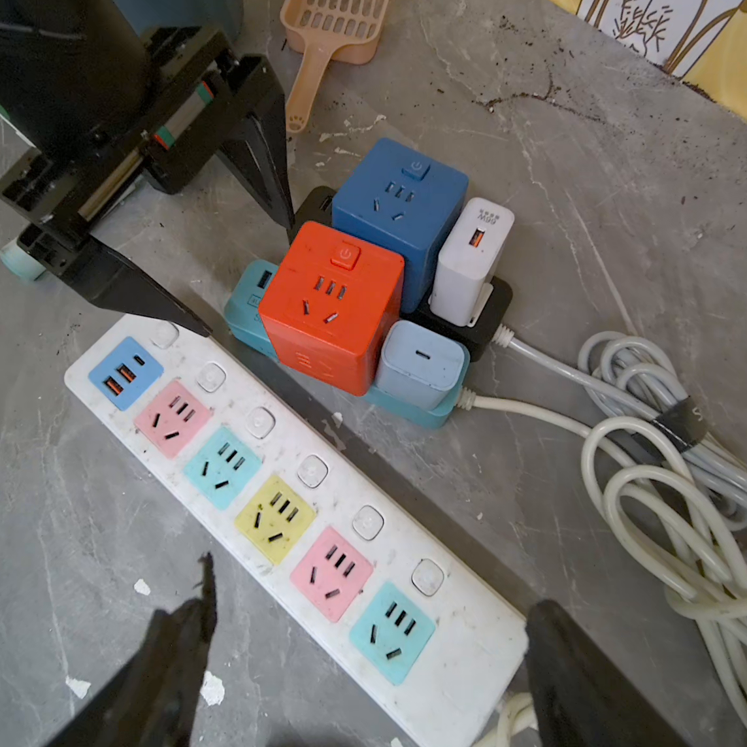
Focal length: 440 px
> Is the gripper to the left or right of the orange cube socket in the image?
right
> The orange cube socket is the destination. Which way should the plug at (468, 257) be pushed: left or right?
left
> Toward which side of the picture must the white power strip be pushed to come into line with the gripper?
left
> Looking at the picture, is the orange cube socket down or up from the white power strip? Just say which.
up
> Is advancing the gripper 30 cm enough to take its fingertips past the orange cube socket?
yes
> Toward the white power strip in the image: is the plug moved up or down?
down
